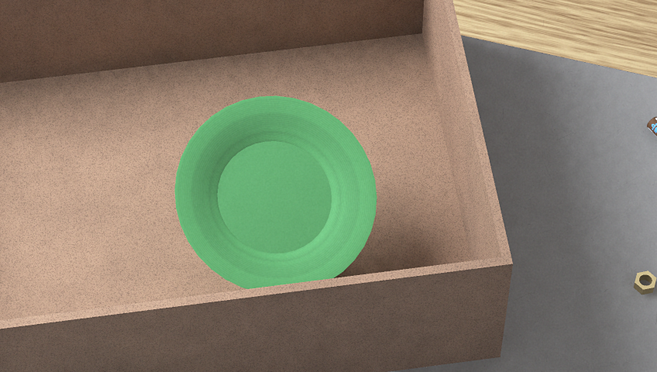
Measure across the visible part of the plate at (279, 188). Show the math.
True span ≈ 19.0 cm
Edges: (176, 202), (373, 177)
Span in pixels = √((373 − 176)² + (202 − 177)²) = 199 px
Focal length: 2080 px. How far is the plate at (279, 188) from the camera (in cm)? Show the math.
Depth = focal length × true span / span in pixels = 2080 × 19.0 / 199 = 198.6 cm
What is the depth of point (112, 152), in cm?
211.2
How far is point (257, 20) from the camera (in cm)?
213.7
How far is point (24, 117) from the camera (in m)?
2.14
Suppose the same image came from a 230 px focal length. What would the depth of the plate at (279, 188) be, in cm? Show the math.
Depth = focal length × true span / span in pixels = 230 × 19.0 / 199 = 22.0 cm
